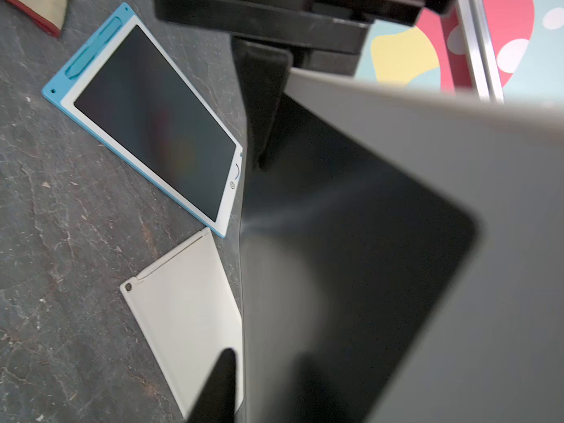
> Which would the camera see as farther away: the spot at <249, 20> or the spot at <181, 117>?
The spot at <181, 117>
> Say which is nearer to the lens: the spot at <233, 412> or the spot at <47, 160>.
The spot at <233, 412>
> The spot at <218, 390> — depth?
About 7.2 centimeters
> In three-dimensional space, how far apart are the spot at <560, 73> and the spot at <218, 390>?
About 65.4 centimeters
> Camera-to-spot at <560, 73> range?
About 46.2 centimeters
